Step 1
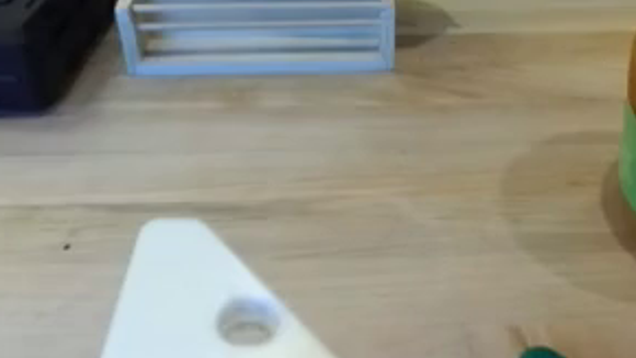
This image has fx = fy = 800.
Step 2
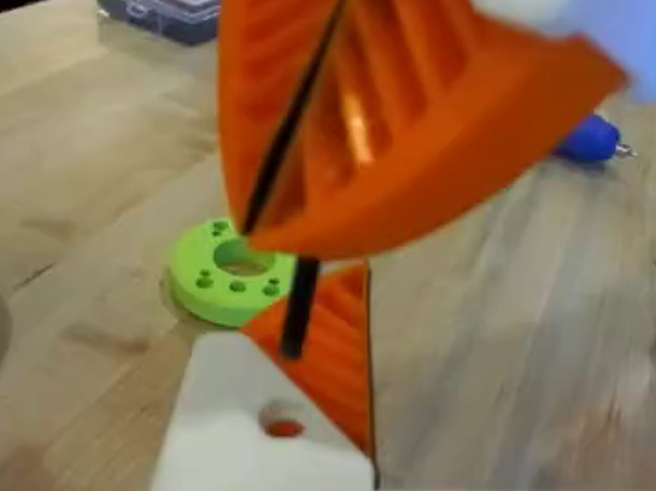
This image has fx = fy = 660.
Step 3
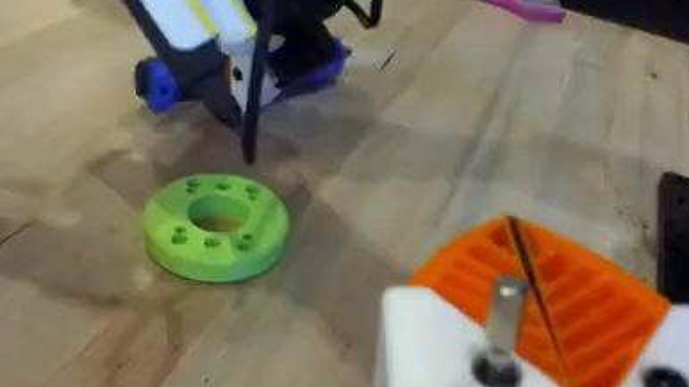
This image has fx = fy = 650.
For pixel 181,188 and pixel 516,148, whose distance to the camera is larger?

Pixel 516,148

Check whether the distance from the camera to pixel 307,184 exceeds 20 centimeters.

Yes

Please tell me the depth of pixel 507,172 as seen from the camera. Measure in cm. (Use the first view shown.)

45.7 centimeters

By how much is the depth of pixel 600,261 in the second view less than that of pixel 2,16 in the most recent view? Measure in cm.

12.1 centimeters

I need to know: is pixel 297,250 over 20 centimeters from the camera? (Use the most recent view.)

Yes

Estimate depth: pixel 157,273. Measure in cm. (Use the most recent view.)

38.1 centimeters

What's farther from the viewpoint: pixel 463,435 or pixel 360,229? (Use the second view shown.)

Pixel 463,435

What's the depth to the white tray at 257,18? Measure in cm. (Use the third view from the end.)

53.5 centimeters

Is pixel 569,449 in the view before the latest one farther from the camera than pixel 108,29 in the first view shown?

No

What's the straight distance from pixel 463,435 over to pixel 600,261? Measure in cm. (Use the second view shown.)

21.7 centimeters

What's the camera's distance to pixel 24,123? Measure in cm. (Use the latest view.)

48.2 centimeters

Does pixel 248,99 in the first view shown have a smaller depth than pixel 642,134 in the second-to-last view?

Yes

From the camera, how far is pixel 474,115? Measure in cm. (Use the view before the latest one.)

9.7 centimeters

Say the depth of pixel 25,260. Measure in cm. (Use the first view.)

41.8 centimeters

